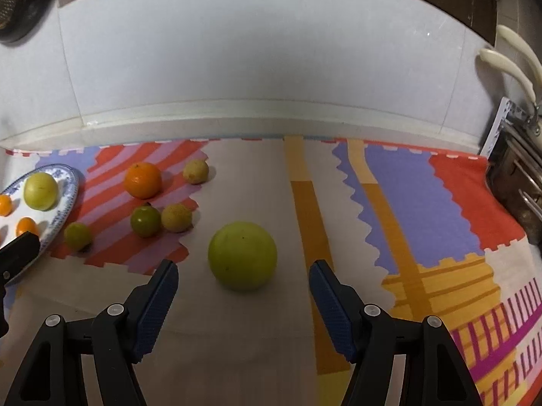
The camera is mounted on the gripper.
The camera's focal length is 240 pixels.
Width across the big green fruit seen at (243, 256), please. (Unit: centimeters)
around 4.7 centimeters
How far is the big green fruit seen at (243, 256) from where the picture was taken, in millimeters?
around 147 millimeters
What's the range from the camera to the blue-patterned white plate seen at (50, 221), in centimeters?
around 20.4 centimeters
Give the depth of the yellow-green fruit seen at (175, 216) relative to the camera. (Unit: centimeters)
around 19.7 centimeters
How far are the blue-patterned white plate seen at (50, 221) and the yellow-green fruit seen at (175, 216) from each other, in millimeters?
around 166 millimeters
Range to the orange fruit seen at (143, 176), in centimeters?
around 22.5 centimeters
